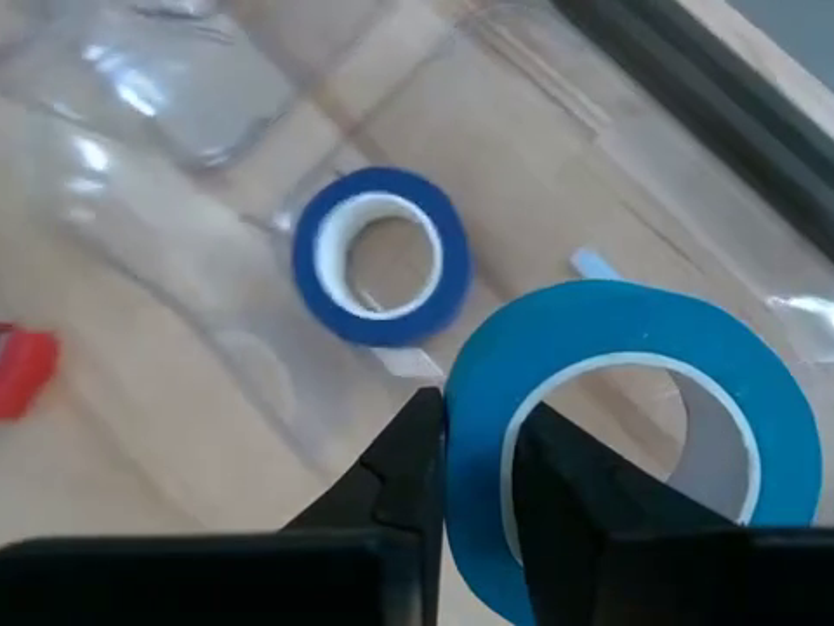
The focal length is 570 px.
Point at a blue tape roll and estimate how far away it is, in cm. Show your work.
Location: (374, 193)
Endpoints: (381, 167), (381, 345)
Size in the image = 345 − 167 = 178 px
Physical size ≈ 6.0 cm
Depth = focal length × physical size ÷ size in the image = 570 × 6.0 ÷ 178 = 19.2 cm
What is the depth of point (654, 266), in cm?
20.5
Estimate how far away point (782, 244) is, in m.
0.199
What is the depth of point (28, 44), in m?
0.248
